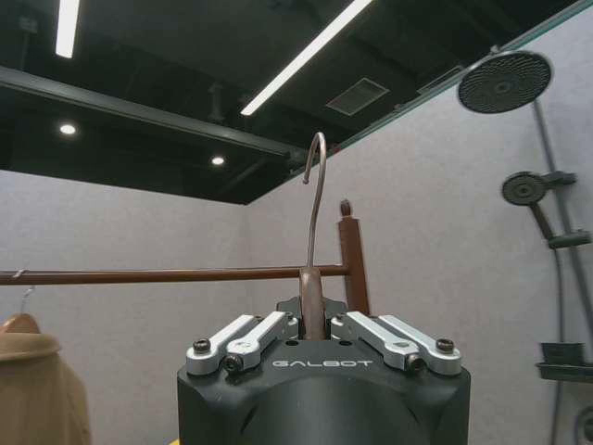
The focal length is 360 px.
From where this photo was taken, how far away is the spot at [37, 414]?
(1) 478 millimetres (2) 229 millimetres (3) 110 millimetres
1
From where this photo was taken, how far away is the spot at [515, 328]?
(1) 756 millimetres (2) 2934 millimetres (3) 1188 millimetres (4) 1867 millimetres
3
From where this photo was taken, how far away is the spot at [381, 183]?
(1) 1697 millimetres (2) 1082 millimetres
1
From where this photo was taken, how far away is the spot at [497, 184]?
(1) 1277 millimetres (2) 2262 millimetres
1
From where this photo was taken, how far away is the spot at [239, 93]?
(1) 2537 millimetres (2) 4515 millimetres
2
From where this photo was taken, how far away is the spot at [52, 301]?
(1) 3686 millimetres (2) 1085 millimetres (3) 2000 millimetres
3
